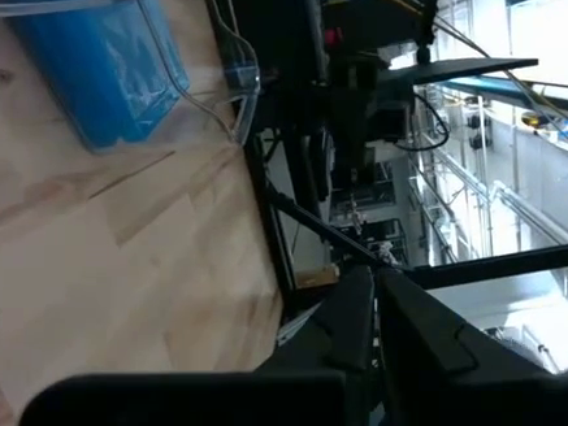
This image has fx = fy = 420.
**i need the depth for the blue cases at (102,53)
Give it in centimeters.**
It's 25.5 centimeters away.

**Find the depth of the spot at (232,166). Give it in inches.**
Its depth is about 18.1 inches.

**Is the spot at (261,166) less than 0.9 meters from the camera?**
yes

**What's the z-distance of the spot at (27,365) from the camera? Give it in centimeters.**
Maybe 20.1 centimeters.

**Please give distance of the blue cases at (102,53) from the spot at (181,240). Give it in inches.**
Roughly 5.6 inches in a straight line.

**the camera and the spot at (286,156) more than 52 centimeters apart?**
yes

